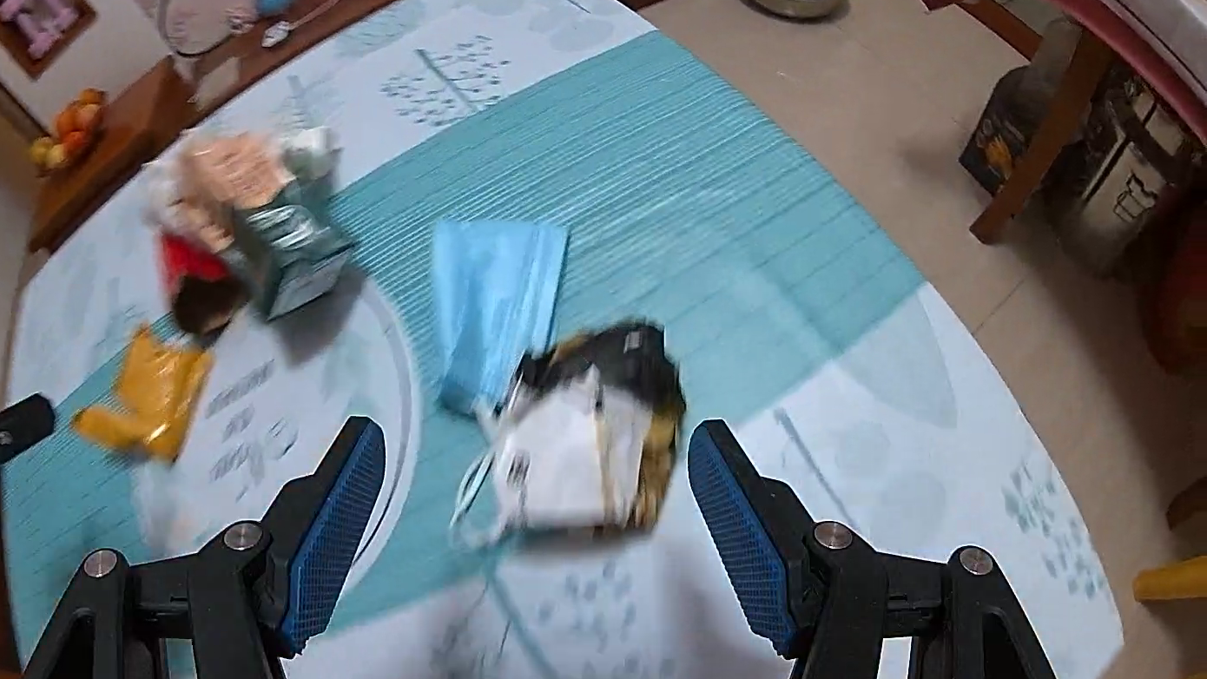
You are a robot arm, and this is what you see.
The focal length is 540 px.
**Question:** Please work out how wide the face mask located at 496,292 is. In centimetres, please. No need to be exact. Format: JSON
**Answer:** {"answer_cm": 5}

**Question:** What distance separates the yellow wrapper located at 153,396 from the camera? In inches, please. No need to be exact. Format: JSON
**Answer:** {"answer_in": 10}

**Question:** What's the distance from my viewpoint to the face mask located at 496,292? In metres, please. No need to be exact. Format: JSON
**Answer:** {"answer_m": 0.24}

